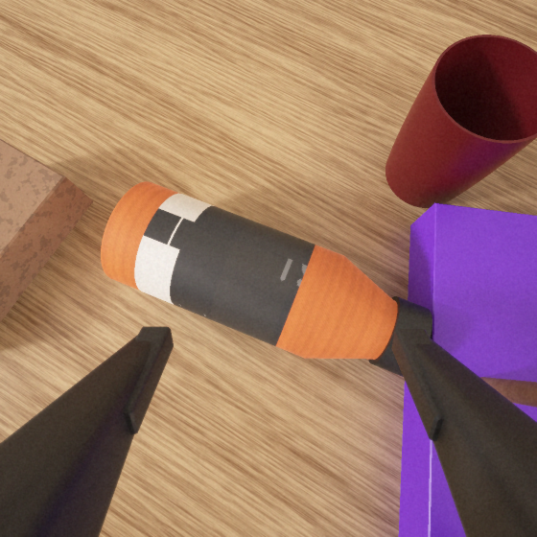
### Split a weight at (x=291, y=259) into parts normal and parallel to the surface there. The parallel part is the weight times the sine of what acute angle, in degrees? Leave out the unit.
20

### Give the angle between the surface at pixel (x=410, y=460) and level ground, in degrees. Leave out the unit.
90

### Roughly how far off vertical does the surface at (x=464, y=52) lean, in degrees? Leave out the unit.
0

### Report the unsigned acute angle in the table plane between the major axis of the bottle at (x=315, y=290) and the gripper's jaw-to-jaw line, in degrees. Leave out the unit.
21

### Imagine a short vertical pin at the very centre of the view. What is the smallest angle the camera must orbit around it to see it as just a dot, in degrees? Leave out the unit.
14

